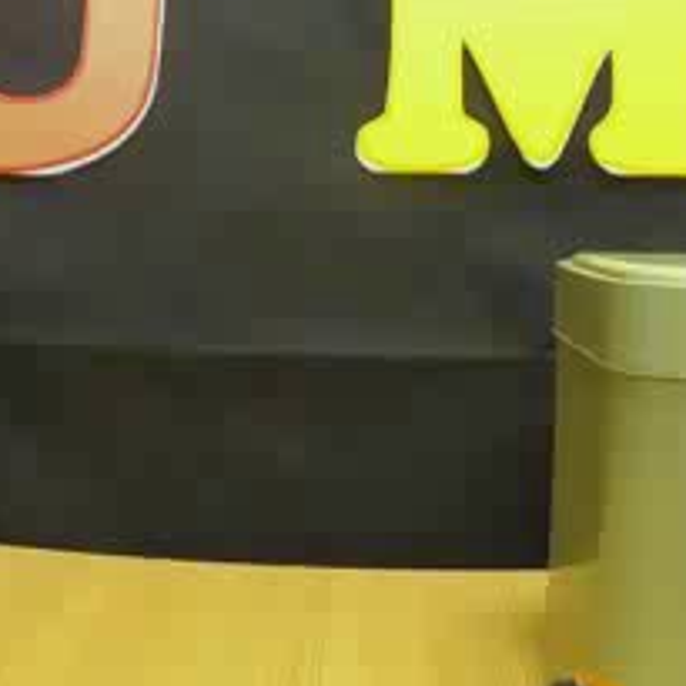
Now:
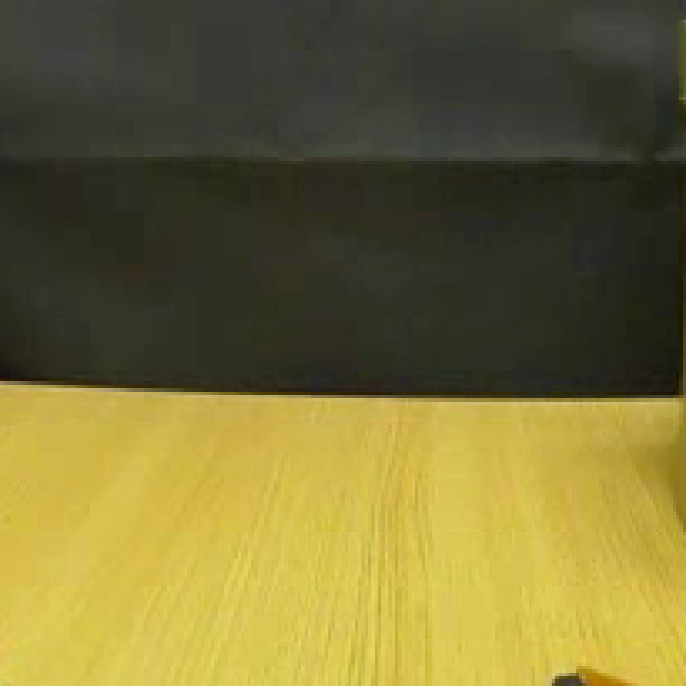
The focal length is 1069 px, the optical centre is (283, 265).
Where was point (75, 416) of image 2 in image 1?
[13, 575]
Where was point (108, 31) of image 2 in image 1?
[52, 225]
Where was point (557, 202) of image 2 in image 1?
[453, 394]
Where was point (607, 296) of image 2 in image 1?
[497, 478]
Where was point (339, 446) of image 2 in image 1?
[248, 613]
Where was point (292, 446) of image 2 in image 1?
[206, 612]
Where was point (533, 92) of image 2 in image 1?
[438, 293]
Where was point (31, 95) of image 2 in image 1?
out of view
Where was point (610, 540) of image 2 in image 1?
out of view
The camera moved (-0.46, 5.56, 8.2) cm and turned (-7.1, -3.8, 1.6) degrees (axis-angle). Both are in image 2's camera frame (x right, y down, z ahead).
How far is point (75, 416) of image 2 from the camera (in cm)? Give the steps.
In image 1: (13, 575)
Lens distortion: too large to triangulate
Estimated depth ≈ 69.7 cm
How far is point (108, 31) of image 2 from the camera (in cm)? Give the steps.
In image 1: (52, 225)
Lens distortion: too large to triangulate
Estimated depth ≈ 77.6 cm
